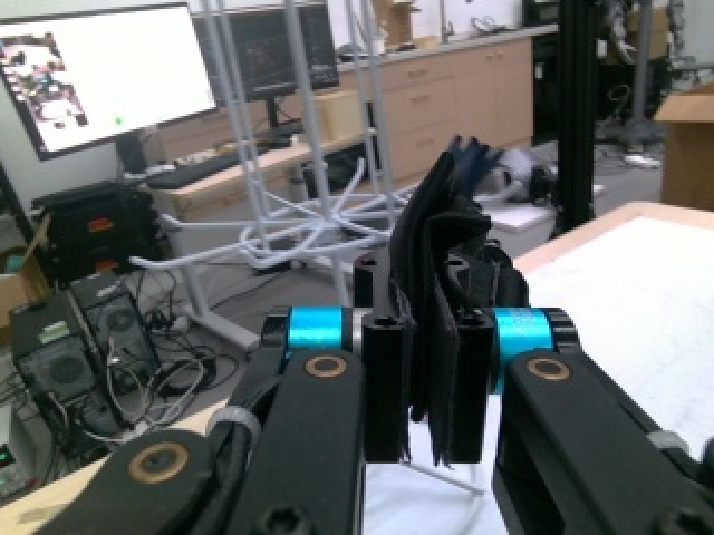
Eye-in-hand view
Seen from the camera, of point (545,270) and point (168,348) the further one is point (168,348).
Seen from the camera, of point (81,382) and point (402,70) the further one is point (402,70).
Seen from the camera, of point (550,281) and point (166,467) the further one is point (550,281).
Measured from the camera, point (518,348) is 8.2 cm away.
